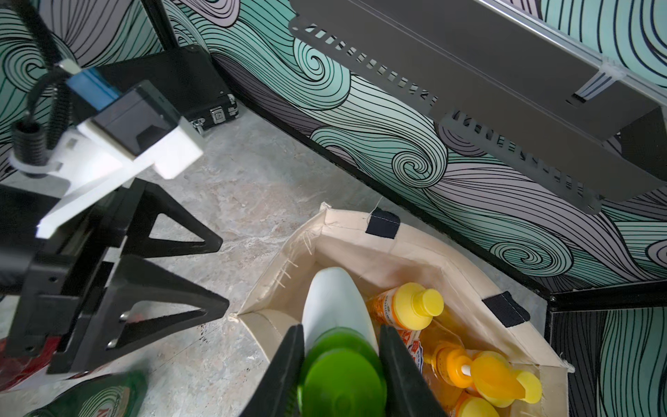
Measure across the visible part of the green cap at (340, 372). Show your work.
Physical size ≈ 2.2 cm
Opposite edges: (304, 372), (381, 372)
Size in the image = 381 - 304 = 77 px
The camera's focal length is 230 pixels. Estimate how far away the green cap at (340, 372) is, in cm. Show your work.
Distance = focal length * physical size / size in the image = 230 * 2.2 / 77 = 6.6 cm
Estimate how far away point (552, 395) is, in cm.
24.7
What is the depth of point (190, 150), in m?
0.143
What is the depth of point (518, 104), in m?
0.210
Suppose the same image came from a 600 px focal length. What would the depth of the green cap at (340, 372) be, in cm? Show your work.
Distance = focal length * physical size / size in the image = 600 * 2.2 / 77 = 17.1 cm
